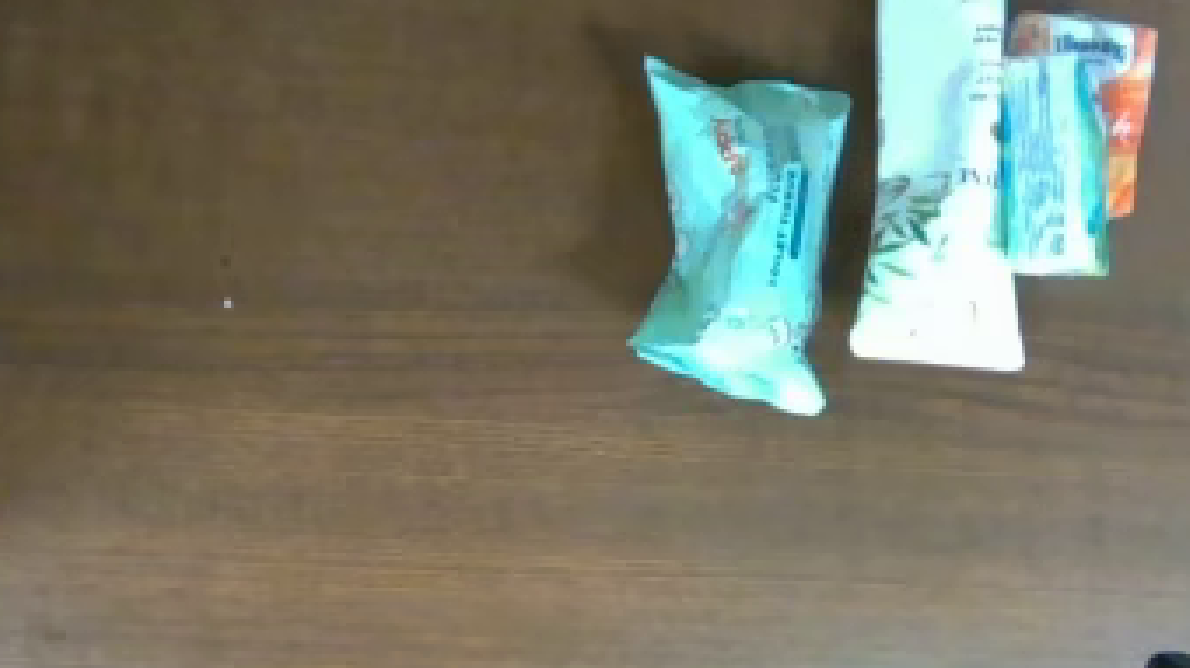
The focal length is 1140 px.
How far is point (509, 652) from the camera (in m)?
0.419
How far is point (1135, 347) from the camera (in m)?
0.458
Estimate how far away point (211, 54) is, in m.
0.411
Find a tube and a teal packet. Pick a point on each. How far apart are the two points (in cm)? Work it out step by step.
Tube: pixel (939, 320), depth ≈ 40.2 cm
Teal packet: pixel (754, 134), depth ≈ 38.9 cm
Difference across the image ≈ 9.3 cm
Depth difference = 40.2 − 38.9 = 1.3 cm
Straight-line distance = √(difference across the image² + depth difference²) = √(9.3² + 1.3²) = 9.4 cm
